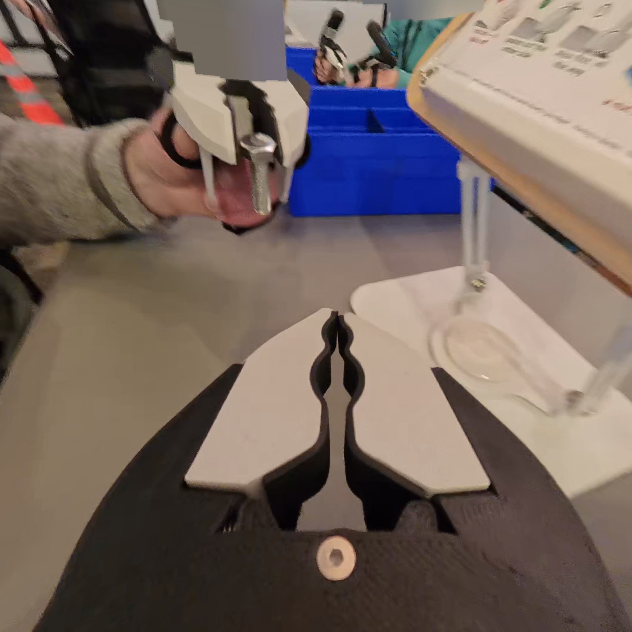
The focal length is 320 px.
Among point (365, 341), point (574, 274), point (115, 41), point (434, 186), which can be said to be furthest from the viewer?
point (115, 41)

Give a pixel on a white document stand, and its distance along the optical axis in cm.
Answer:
[513,365], 25.0 cm

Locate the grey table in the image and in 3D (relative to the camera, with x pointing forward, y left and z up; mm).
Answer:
(160,323), at (302, 139, -8)

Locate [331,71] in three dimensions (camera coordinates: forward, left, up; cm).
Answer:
(108.7, -5.6, 78.6)

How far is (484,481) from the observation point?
0.202ft

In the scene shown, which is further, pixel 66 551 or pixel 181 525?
pixel 66 551

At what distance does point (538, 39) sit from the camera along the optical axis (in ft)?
0.58

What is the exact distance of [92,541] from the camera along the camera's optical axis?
0.06 meters

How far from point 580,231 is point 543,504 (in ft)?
0.37

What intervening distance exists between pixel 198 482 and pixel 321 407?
3.2 cm

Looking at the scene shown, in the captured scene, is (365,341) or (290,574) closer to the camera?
(290,574)

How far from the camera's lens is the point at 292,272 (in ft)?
1.16

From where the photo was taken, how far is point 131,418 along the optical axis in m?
0.24

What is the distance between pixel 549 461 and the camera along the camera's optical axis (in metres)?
0.20

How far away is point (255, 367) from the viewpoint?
95mm

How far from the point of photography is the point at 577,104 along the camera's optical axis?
0.14 metres

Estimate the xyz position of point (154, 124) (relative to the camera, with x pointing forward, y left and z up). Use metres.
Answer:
(0.259, 0.119, 0.142)

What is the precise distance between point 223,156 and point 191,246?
0.817 feet

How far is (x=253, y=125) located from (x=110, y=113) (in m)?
2.32
